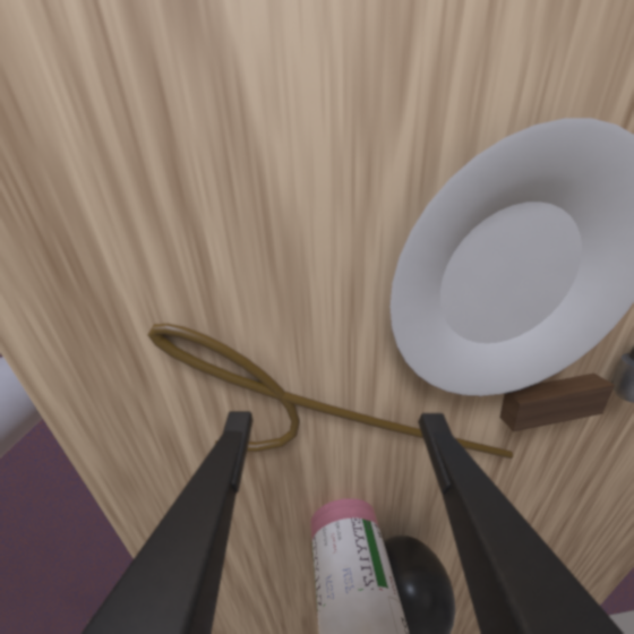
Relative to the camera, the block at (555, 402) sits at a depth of 7 in.
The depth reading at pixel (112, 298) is 5 in.
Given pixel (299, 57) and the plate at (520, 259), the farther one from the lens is the plate at (520, 259).
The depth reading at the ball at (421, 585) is 8 in.
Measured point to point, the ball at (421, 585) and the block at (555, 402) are 7 in apart.
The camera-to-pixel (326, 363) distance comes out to 6 in.
